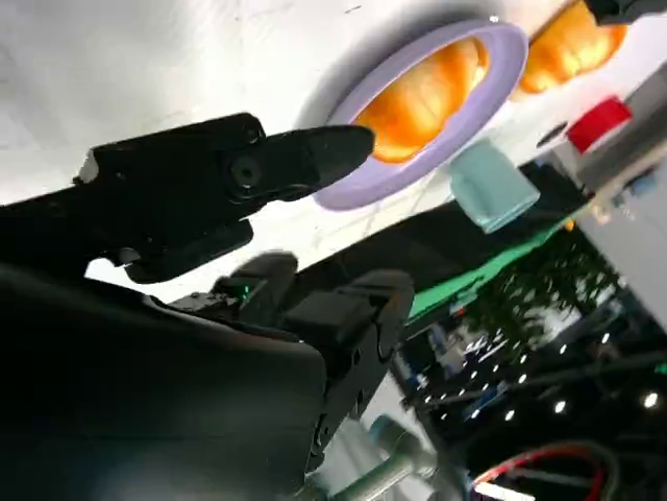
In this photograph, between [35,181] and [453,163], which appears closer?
[35,181]

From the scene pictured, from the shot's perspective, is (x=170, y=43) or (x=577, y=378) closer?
(x=170, y=43)

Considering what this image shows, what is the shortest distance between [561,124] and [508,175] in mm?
240

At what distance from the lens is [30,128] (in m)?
0.174

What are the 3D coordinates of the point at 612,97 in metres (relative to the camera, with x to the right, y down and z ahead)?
(0.446, -0.251, 0.646)

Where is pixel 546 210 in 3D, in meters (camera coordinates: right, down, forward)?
(0.517, -0.108, 0.987)

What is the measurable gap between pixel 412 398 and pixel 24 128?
2.704ft

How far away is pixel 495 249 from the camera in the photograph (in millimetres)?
959

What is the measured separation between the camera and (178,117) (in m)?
0.213

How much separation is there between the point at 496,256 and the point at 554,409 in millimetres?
4501

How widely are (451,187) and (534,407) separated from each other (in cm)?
504.3

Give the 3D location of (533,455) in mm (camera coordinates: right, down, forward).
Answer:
(2294, 2315, 4656)

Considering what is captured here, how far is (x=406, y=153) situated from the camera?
0.990 ft

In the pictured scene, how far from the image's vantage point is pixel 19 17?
0.138 m

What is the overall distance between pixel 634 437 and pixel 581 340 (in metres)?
1.058

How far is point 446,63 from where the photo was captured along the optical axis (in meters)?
0.263

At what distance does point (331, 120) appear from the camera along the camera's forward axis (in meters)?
0.273

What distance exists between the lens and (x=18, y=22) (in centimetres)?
13.9

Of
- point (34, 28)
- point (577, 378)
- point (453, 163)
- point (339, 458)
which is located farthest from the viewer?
point (577, 378)

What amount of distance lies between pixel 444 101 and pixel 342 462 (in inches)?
71.17

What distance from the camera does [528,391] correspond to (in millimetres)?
4682

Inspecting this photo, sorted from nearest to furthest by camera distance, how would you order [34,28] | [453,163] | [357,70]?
[34,28]
[357,70]
[453,163]

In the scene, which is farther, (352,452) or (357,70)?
(352,452)
